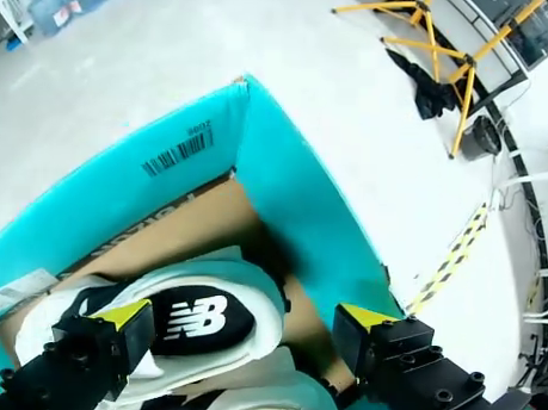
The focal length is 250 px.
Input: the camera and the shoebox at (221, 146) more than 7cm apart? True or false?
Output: true
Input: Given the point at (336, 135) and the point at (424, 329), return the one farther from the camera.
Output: the point at (336, 135)
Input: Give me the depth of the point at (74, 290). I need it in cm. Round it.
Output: 19cm
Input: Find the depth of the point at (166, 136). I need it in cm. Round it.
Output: 11cm
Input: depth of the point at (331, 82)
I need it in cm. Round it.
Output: 126cm
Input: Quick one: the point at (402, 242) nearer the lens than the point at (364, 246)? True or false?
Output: false
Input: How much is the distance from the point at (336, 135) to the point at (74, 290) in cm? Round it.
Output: 120cm
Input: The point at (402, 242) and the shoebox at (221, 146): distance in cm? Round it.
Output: 123cm
